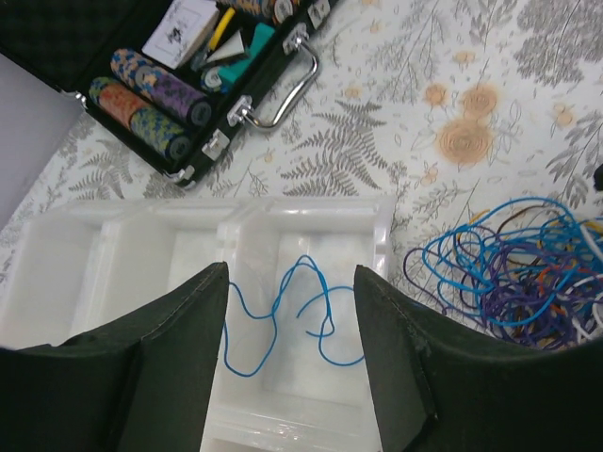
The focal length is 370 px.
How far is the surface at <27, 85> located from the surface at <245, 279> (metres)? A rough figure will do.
0.41 m
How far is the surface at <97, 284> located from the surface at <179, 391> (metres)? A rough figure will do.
0.27 m
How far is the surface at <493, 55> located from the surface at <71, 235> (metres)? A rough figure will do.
0.47 m
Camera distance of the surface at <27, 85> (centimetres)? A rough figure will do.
46 cm
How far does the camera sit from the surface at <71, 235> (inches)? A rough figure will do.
16 in
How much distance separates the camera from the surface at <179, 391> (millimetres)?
88 mm
